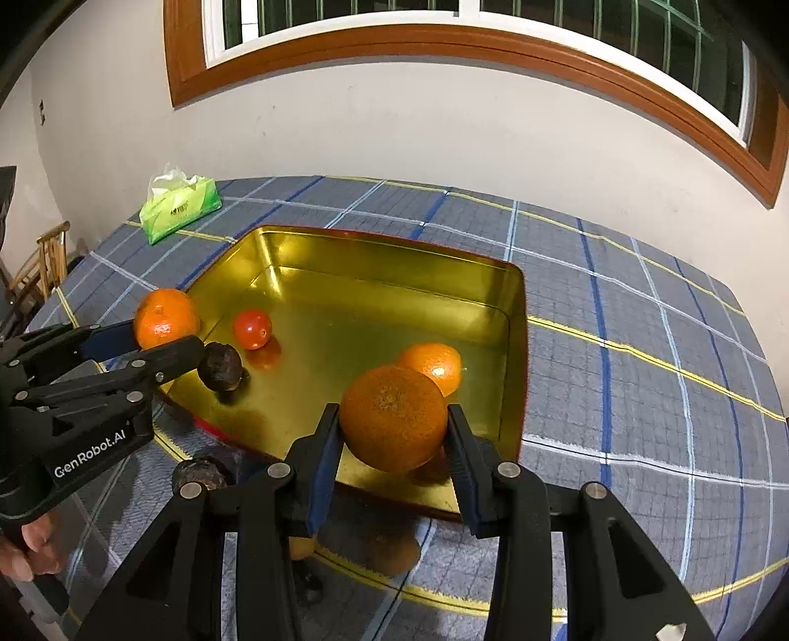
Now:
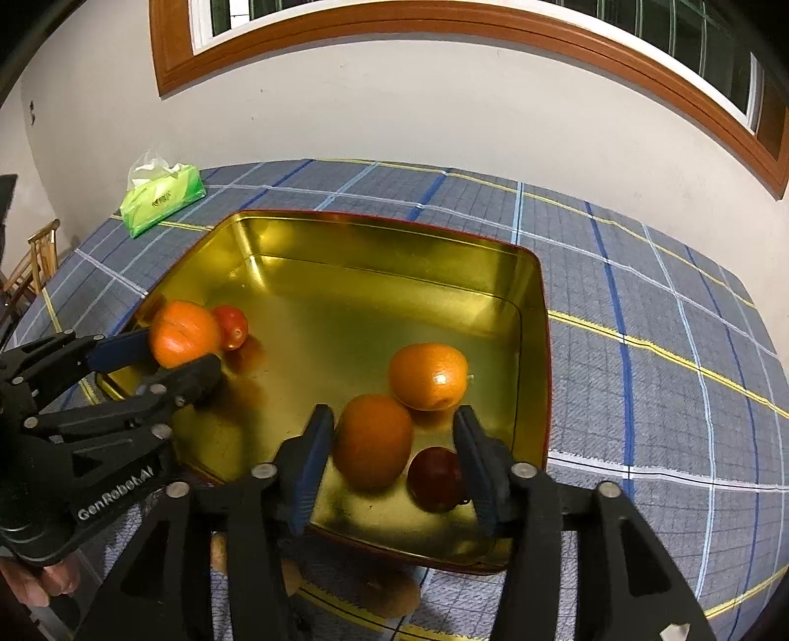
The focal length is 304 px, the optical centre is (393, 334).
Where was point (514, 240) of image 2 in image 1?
[507, 256]
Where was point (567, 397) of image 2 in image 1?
[549, 391]
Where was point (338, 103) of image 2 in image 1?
[346, 122]
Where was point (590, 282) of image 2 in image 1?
[575, 293]
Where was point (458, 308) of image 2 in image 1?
[455, 315]
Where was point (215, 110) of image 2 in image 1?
[227, 123]
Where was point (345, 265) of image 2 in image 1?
[356, 276]
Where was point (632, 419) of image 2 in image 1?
[610, 412]
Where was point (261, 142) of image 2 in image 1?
[272, 157]
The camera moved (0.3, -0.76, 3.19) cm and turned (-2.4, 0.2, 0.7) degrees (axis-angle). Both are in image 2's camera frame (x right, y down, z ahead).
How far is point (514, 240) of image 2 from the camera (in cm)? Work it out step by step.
Same point in image 1: (507, 256)
Lens distortion: too large to triangulate
Depth by eye ≈ 26.5 cm
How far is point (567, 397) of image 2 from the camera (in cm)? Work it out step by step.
Same point in image 1: (549, 391)
Lens distortion: too large to triangulate
Depth by eye ≈ 16.2 cm
